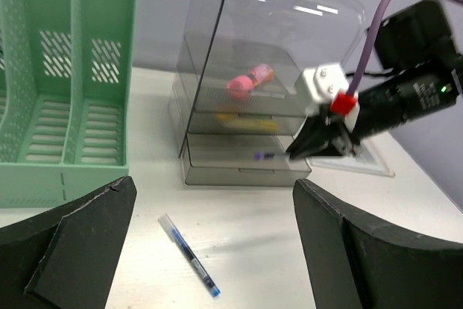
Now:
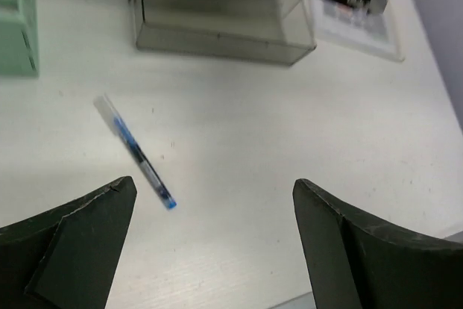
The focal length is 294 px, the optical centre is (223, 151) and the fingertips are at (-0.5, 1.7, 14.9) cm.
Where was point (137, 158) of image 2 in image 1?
[189, 256]
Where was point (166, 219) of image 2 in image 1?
[213, 304]
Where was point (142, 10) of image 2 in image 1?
[189, 159]
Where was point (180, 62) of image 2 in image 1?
[216, 190]
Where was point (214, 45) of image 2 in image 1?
[238, 176]
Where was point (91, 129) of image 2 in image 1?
[156, 238]
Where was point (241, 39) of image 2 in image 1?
[256, 170]
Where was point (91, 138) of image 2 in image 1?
[156, 243]
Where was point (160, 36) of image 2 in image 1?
[201, 173]
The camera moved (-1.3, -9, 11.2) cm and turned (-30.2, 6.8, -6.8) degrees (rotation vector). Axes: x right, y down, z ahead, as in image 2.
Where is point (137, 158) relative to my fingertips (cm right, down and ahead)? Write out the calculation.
Match in image 1: (189, 256)
Lens distortion: small
With the camera's turn undone = (189, 256) rotated by (30.2, -6.8, 6.8) degrees = (152, 90)
Parallax in y = 90 - 158 = -68 px
Pixels from centre = 90 - 151 = -61 px
Depth = (focal length * move down - pixels from centre * move ahead) / parallax = (294 * (-9) - (-61) * 11.2) / (-68) = (-2646 - (-683.2)) / (-68) = -1962.8 / (-68) = 28.9 cm
Right of the camera = (x - centre x) * depth / focal length = (137 - 223) * 28.9 / 294 = -8.5 cm
Down from the camera = (y - centre y) * depth / focal length = (158 - 151) * 28.9 / 294 = 0.7 cm
From the fingertips = (right, down, depth) - fingertips = (-8.5, 0.7, 28.9) - (-0.5, 1.7, 14.9) = (-8.0, -1.0, 14.0) cm
Would closing now pinch that exact spot? no
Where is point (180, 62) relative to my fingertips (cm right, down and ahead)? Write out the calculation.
Match in image 1: (216, 190)
Lens distortion: small
With the camera's turn undone = (216, 190) rotated by (30.2, -6.8, 6.8) degrees = (183, 25)
Parallax in y = 25 - 62 = -37 px
Pixels from centre = 25 - 151 = -126 px
Depth = (focal length * move down - pixels from centre * move ahead) / parallax = (294 * (-9) - (-126) * 11.2) / (-37) = (-2646 - (-1411.2)) / (-37) = -1234.8 / (-37) = 33.4 cm
Right of the camera = (x - centre x) * depth / focal length = (180 - 223) * 33.4 / 294 = -4.9 cm
Down from the camera = (y - centre y) * depth / focal length = (62 - 151) * 33.4 / 294 = -10.1 cm
From the fingertips = (right, down, depth) - fingertips = (-4.9, -10.1, 33.4) - (-0.5, 1.7, 14.9) = (-4.4, -11.8, 18.5) cm
Would closing now pinch that exact spot? no
